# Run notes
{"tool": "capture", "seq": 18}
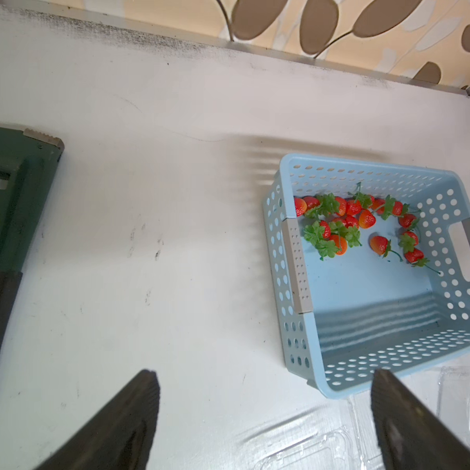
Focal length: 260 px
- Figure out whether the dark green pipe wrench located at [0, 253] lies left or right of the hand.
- Left.
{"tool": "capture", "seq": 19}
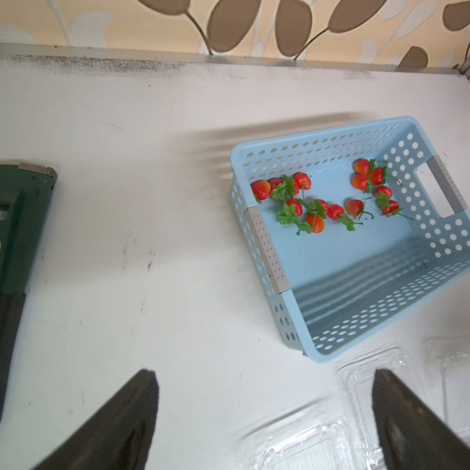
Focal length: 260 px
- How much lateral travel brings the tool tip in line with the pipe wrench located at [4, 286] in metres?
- Left by 0.227 m.
